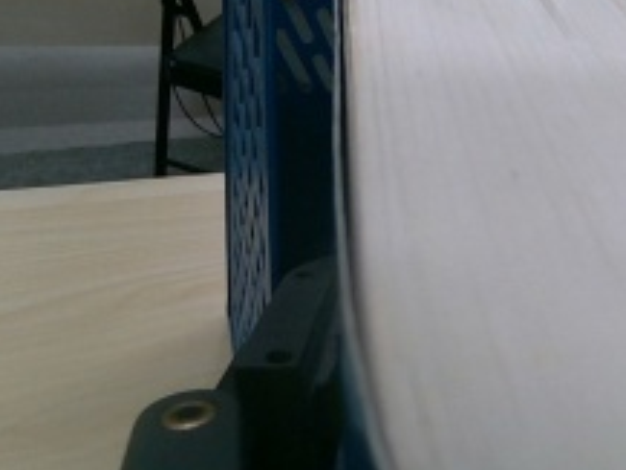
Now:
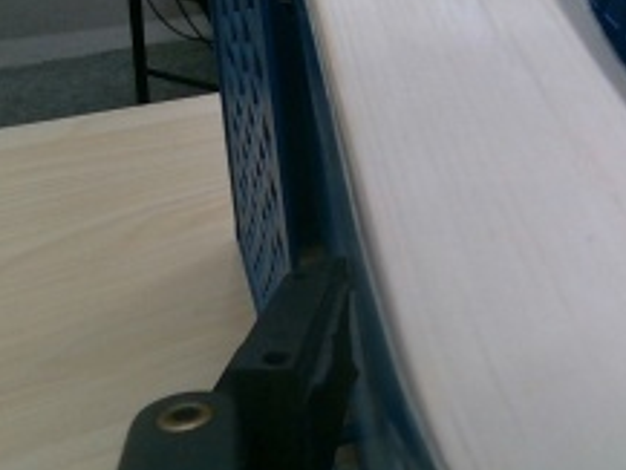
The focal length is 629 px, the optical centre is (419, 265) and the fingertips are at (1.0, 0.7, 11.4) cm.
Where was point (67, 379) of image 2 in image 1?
[24, 449]
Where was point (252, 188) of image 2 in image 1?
[245, 255]
